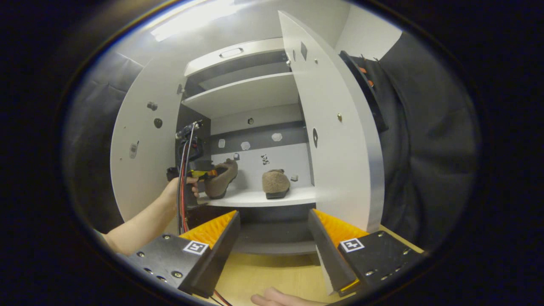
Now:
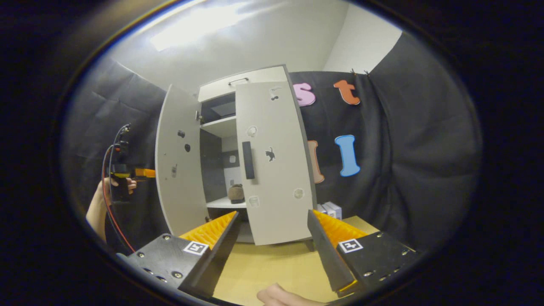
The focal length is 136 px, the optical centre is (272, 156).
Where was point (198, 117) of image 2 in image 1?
[180, 90]
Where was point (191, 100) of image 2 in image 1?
[173, 73]
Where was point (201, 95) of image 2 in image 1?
[188, 70]
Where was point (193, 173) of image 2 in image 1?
[161, 156]
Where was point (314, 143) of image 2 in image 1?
hidden
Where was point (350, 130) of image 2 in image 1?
hidden
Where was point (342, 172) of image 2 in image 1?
hidden
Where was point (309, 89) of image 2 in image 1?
hidden
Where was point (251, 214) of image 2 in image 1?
hidden
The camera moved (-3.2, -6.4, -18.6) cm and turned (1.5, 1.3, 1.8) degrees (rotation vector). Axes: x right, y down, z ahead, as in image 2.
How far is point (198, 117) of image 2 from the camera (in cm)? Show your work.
Same point in image 1: (180, 90)
Lens distortion: too large to triangulate
Estimated depth ≈ 60.8 cm
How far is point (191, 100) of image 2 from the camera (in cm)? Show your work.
Same point in image 1: (173, 73)
Lens distortion: too large to triangulate
Estimated depth ≈ 53.8 cm
